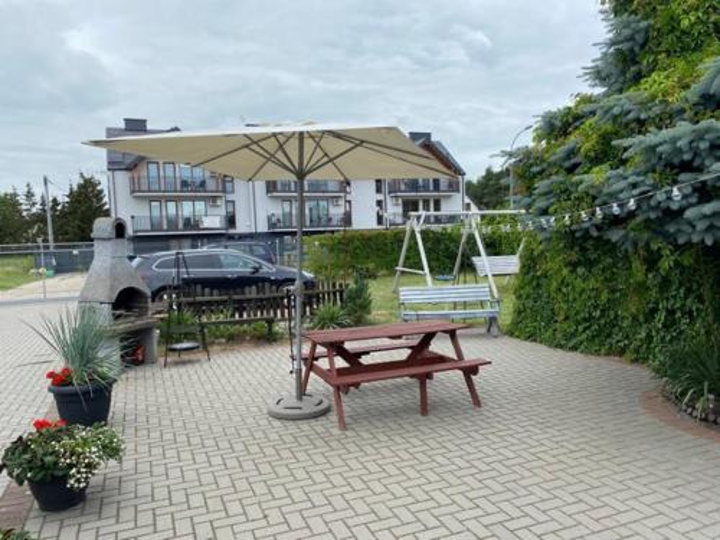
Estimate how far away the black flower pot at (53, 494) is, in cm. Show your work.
Opposite edges: (31, 494), (86, 488)
Actual size ≈ 34.9 cm
Apparent size = √((86 - 31)² + (494 - 488)²) = 55 px
Focal length ≈ 580 px
Depth = focal length · actual size / apparent size = 580 · 34.9 / 55 = 368.0 cm
